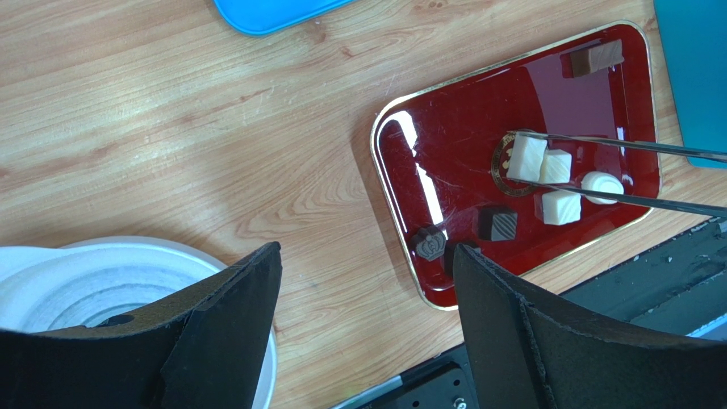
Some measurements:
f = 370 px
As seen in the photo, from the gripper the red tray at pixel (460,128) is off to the right.
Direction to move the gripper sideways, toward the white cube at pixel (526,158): right.
